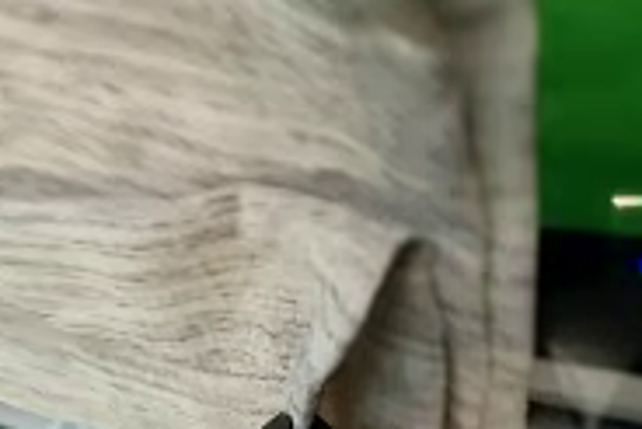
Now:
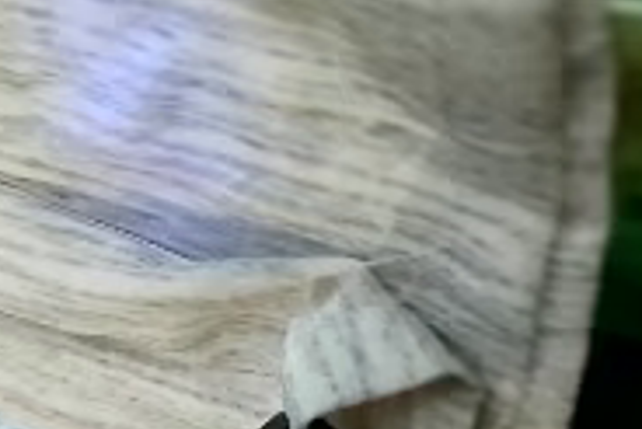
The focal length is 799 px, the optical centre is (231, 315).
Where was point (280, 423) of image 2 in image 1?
on the gripper
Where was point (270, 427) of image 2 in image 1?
on the gripper
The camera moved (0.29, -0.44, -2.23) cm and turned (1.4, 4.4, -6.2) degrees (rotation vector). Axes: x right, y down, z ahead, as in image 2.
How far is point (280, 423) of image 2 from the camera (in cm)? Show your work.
Match in image 1: it moves with the camera, so can't triangulate
Estimated depth: about 15.8 cm
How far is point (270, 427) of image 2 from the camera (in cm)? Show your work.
Match in image 1: it moves with the camera, so can't triangulate
Estimated depth: about 15.5 cm
